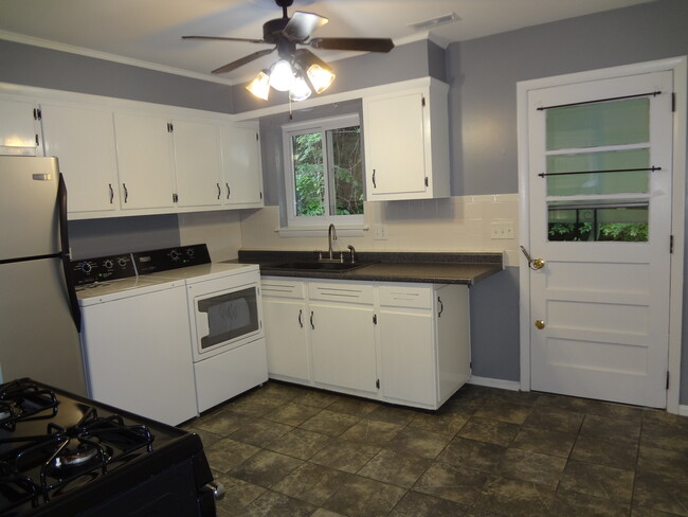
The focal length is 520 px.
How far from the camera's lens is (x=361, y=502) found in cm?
246

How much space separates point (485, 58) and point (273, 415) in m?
2.79

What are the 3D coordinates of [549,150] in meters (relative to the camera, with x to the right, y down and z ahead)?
(1.34, -0.70, 3.40)

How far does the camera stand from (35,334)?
8.61 feet

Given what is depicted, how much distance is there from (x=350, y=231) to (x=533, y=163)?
147 cm

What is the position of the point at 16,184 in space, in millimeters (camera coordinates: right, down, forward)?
(-1589, -357, 2531)

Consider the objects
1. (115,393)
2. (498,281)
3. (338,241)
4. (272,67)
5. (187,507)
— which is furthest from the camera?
(338,241)

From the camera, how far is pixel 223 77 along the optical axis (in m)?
4.28

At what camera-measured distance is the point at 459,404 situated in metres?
3.51

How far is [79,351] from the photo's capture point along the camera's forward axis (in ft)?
9.25

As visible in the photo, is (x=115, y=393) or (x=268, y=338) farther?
(x=268, y=338)

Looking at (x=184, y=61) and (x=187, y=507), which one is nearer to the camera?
(x=187, y=507)

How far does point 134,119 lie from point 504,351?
302cm

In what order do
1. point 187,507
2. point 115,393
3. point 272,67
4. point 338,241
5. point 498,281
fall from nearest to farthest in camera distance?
1. point 187,507
2. point 272,67
3. point 115,393
4. point 498,281
5. point 338,241

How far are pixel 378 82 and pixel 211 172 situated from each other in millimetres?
1483

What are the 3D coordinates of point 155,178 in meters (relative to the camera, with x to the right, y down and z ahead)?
(-1.34, -0.56, 3.69)

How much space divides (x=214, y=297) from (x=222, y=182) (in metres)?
1.08

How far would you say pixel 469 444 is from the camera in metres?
2.95

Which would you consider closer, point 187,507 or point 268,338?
point 187,507

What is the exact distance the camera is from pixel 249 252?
188 inches

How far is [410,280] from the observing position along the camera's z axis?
321 cm

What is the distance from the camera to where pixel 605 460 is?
2.70 metres

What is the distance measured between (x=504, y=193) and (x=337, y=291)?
1324mm
